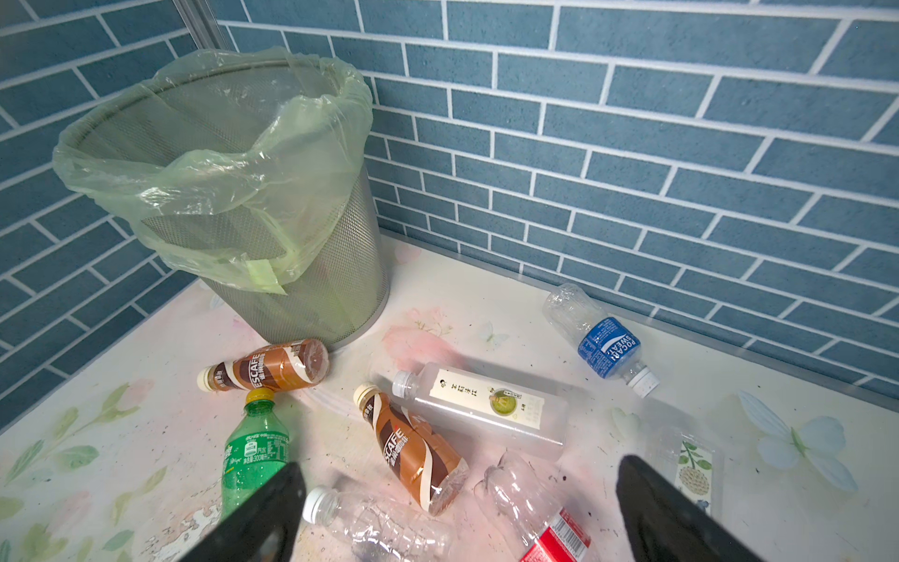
After mirroring the image left-to-right, is the brown bottle located at x=288, y=366 on the right or left side?
=> right
Suppose wrapping paper unrolled sideways across the frame reached the white-labelled bottle located at x=516, y=416 first and the beige cap located at x=366, y=387 second. Which edge, left or right, did it start at?
=> right
If the image is given a quarter turn clockwise, would the beige cap located at x=366, y=387 end up above or below the white-labelled bottle located at x=516, y=416?
=> above
From the camera's view, does the brown bottle located at x=288, y=366 add to the count of things on the gripper's left side?
=> yes
